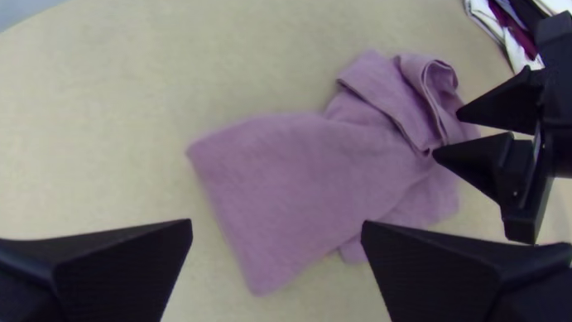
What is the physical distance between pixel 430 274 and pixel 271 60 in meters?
0.248

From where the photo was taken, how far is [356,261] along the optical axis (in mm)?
235

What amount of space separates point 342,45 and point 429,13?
20.4cm

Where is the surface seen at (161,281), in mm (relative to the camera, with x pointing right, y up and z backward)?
(-40, -39, -80)

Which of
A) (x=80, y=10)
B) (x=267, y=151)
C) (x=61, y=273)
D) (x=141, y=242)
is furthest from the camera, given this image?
(x=80, y=10)

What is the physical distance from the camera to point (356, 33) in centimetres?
30.8

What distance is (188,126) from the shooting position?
233mm

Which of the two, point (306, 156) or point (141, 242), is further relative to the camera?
point (306, 156)

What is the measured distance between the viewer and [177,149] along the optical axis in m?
0.226

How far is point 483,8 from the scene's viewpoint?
36.7 centimetres

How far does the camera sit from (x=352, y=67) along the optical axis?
26.4cm

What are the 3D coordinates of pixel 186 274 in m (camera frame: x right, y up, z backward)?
(-0.077, -0.089, -0.202)

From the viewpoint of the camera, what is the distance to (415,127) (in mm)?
242

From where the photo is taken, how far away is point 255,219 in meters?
0.209

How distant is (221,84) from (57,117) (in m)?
0.166

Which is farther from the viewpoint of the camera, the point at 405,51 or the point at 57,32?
the point at 405,51

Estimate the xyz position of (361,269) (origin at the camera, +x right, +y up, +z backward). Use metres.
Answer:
(0.067, -0.096, -0.235)

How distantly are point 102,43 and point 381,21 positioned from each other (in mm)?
334

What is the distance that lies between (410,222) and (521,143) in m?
0.145

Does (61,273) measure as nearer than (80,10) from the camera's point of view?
Yes

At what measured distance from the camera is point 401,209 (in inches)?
9.95

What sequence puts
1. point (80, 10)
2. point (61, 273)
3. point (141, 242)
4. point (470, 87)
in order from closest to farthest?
point (61, 273), point (141, 242), point (80, 10), point (470, 87)

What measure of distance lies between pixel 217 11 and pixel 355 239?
0.269 m
